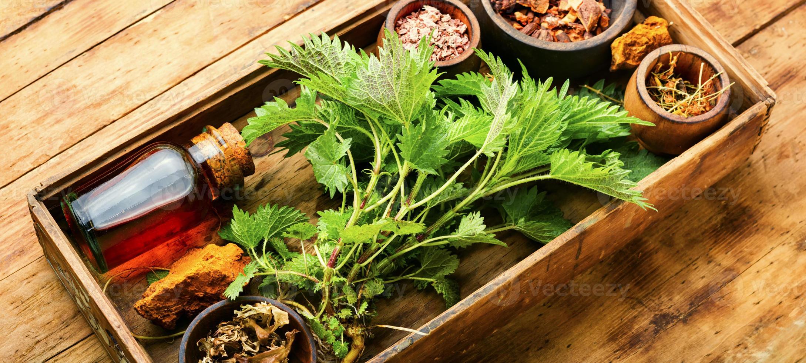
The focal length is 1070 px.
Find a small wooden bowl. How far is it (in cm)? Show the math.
Position in the image: (669, 123)
Edge pixels: (652, 152), (700, 49)
Span in pixels = sqrt((700 - 652)**2 + (152 - 49)**2) = 114 px
Physical span ~ 7.2 cm
Depth = focal length * physical span / span in pixels = 1070 * 7.2 / 114 = 67.6 cm
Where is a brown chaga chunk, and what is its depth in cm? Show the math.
Position in the image: (192, 284)
Edge pixels: (143, 317), (241, 250)
Span in pixels = sqrt((241 - 143)**2 + (317 - 250)**2) = 119 px
Physical span ~ 7.1 cm
Depth = focal length * physical span / span in pixels = 1070 * 7.1 / 119 = 63.8 cm
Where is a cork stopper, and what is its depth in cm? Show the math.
Position in the image: (224, 156)
Edge pixels: (209, 125), (239, 185)
Span in pixels = sqrt((239 - 209)**2 + (185 - 125)**2) = 67 px
Physical span ~ 4.1 cm
Depth = focal length * physical span / span in pixels = 1070 * 4.1 / 67 = 65.5 cm
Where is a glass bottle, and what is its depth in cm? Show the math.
Position in the image: (155, 194)
Edge pixels: (76, 239), (245, 144)
Span in pixels = sqrt((245 - 76)**2 + (239 - 144)**2) = 194 px
Physical span ~ 11.7 cm
Depth = focal length * physical span / span in pixels = 1070 * 11.7 / 194 = 64.5 cm
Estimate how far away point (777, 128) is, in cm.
74.5
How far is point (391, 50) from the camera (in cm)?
59.3
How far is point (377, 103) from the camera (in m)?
0.594
